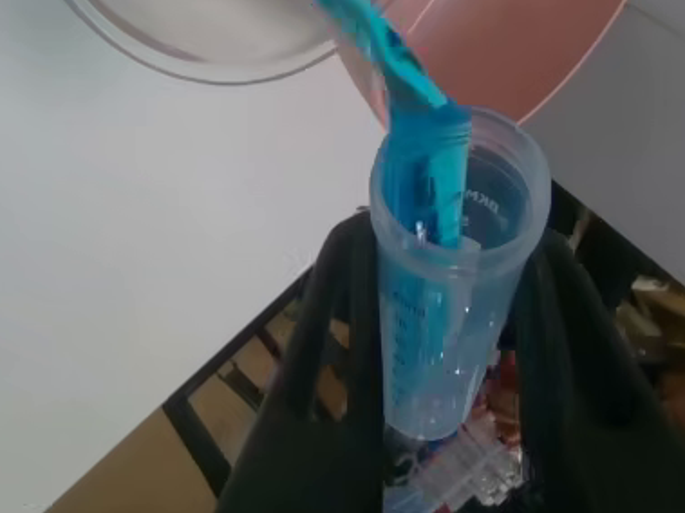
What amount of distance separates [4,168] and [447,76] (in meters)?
0.185

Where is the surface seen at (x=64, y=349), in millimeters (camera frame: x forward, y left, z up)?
(304, 138, -46)

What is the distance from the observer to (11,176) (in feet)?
0.727

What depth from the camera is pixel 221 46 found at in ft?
0.774

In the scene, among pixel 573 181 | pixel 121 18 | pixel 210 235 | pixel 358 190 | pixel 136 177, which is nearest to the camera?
pixel 121 18

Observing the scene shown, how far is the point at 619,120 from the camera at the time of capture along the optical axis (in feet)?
1.657

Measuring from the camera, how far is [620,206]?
2.031 feet

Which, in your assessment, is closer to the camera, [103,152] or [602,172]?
[103,152]

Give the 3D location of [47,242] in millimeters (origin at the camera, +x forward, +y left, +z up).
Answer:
(252, 120, 6)

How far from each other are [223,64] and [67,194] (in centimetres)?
8.0

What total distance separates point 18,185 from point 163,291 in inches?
4.22

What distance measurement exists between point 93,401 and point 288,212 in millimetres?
158

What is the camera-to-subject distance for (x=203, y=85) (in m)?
0.245

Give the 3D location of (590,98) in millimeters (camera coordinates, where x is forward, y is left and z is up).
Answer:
(518, -226, 145)

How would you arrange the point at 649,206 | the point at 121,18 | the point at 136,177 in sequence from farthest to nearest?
the point at 649,206 > the point at 136,177 > the point at 121,18

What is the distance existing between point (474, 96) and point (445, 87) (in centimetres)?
1.4

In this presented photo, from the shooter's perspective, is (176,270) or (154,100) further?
(176,270)

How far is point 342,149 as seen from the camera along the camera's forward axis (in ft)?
1.077

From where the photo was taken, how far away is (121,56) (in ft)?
0.705

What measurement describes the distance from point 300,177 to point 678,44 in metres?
0.271

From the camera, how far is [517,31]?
272 millimetres

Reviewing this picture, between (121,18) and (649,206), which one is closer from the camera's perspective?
(121,18)

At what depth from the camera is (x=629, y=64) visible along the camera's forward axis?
1.423ft
